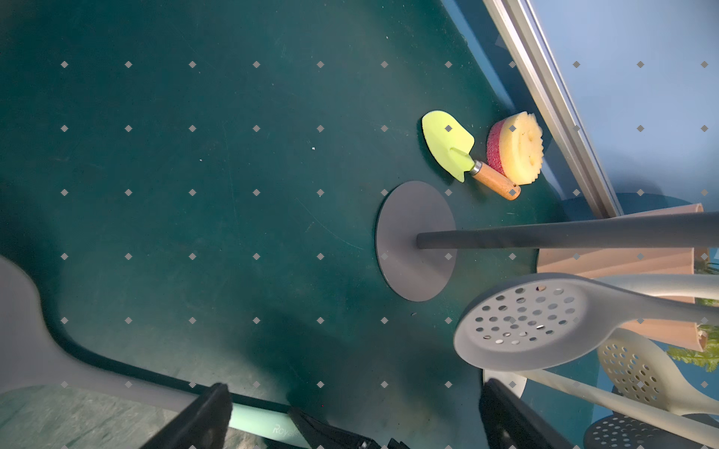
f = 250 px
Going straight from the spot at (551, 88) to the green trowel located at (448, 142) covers 0.157 m.
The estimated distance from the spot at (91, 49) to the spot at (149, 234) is 0.116 m.
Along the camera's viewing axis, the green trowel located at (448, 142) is 0.331 m out.
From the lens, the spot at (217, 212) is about 0.197 m away.
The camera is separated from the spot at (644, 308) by 0.145 m.
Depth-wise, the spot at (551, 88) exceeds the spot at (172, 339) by 0.156 m.
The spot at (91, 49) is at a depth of 0.162 m.
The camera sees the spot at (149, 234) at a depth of 0.175 m.
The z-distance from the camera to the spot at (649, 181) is 0.425 m.
